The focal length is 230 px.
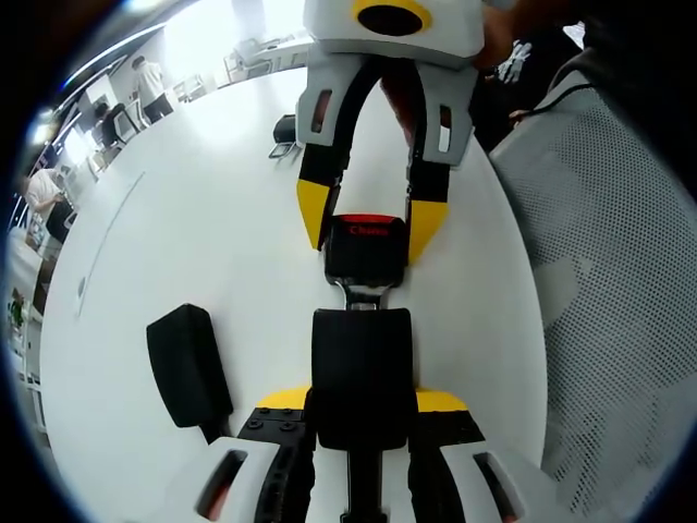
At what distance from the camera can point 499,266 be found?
14.9 centimetres

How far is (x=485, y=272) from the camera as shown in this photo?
0.147 m

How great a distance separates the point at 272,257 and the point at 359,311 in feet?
0.275

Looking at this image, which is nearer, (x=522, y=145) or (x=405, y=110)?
(x=405, y=110)

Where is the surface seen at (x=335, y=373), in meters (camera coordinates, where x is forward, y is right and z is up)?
(0.097, -0.010, -0.043)

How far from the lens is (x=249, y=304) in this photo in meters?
0.141

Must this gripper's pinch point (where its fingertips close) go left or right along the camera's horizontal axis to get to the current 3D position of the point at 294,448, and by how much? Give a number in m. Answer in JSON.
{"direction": "left", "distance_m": 0.024}

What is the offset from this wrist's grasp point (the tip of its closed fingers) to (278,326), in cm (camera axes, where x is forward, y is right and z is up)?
(2.0, -5.3, 2.8)

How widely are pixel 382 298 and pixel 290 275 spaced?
6.3 cm

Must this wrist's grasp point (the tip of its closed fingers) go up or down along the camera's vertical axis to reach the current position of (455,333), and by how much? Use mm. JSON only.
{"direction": "up", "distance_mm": 24}

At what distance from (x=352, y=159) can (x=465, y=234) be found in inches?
4.86

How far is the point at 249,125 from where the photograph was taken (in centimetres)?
24.7

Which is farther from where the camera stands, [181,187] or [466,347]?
[181,187]

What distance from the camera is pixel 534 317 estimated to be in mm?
132

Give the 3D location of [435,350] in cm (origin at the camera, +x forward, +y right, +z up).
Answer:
(12.7, 4.5, -4.3)

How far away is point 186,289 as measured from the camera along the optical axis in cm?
14.6

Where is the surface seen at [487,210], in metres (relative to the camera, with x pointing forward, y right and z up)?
(0.172, 0.111, 0.057)

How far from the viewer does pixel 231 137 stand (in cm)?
23.8

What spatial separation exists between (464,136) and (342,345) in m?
0.126

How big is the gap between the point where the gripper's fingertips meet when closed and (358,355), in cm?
2.9

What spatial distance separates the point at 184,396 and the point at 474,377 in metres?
0.175

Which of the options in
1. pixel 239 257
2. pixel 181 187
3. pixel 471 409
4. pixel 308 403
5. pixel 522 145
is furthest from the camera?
pixel 181 187

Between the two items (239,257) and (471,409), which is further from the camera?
(239,257)

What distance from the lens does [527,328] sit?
0.129 metres

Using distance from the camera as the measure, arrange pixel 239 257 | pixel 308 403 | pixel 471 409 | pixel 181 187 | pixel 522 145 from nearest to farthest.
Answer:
pixel 308 403
pixel 471 409
pixel 239 257
pixel 522 145
pixel 181 187

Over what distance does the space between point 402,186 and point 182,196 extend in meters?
0.236

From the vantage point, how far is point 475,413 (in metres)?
0.109
